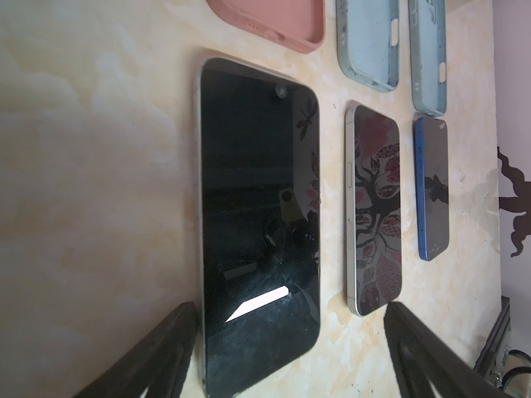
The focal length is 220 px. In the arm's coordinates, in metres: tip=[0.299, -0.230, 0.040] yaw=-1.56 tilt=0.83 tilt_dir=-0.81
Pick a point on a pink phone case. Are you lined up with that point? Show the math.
Pink phone case: at (289, 22)
Going straight down, the gripper lands at: (260, 298)
Error right in the image ≈ 0.019 m
Error up in the image ≈ 0.146 m
Image right, in the arm's axes = (cos(yaw), sin(yaw)) = (cos(-1.56), sin(-1.56)) = (0.011, -1.000)
Image up, in the arm's axes = (-sin(yaw), cos(yaw)) = (1.000, 0.011)
Move = error right * image right + error up * image up = 0.019 * (0.011, -1.000) + 0.146 * (1.000, 0.011) = (0.146, -0.017) m
Target = tip + move = (0.299, -0.230) + (0.146, -0.017) = (0.445, -0.247) m
Distance to move = sqrt(0.146^2 + (-0.017)^2) = 0.147 m
Lined up (within 0.02 m)? 0.147 >= 0.02, so no
